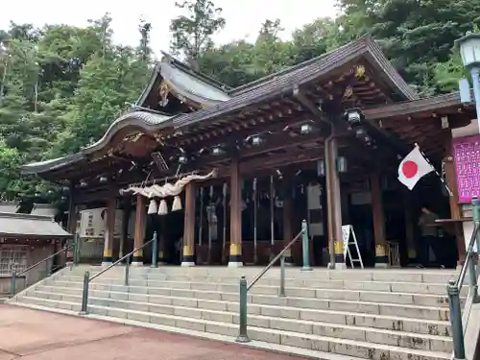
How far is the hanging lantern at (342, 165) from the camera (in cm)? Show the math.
Endpoints: (341, 156), (342, 172)
Physical span: about 36.7 cm
Apparent span = sqrt((342 - 341)^2 + (172 - 156)^2) = 16 px
Focal length: about 380 px
Distance = focal length * physical span / apparent span = 380 * 36.7 / 16 = 871.6 cm
